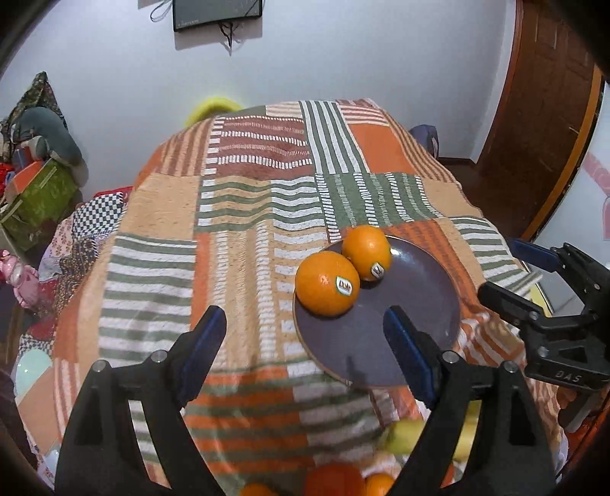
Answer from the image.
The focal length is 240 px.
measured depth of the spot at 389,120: 0.536 m
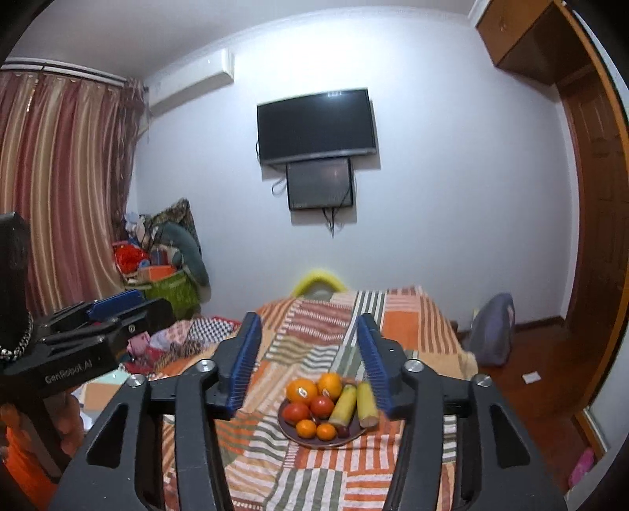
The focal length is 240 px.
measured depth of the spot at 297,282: 1.631 m
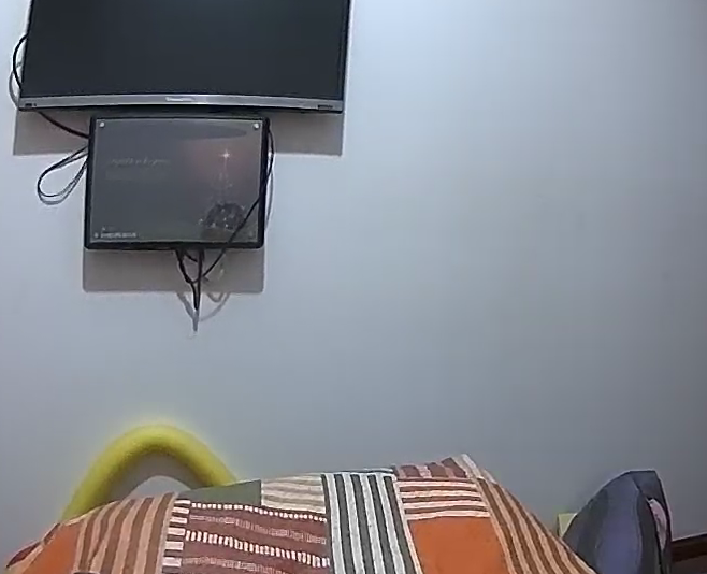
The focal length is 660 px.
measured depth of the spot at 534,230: 1.662 m
